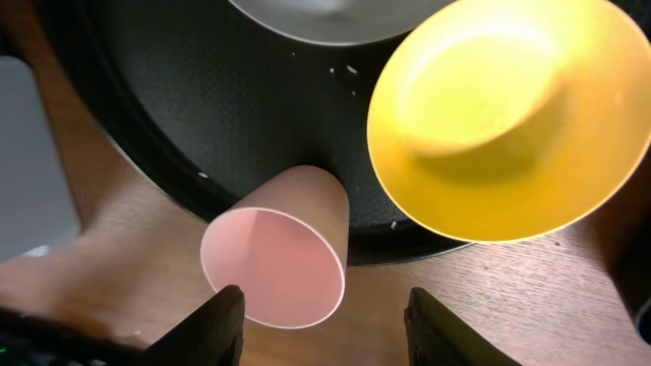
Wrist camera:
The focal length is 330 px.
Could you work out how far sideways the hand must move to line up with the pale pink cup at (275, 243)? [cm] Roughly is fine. Something like 3 centimetres to the left.
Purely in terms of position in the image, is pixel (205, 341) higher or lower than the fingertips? Pixel (205, 341) is lower in the image.
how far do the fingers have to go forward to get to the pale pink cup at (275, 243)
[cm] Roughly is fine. 11 centimetres ahead.
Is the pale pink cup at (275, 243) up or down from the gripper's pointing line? The gripper should go down.
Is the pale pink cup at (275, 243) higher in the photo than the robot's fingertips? Yes.
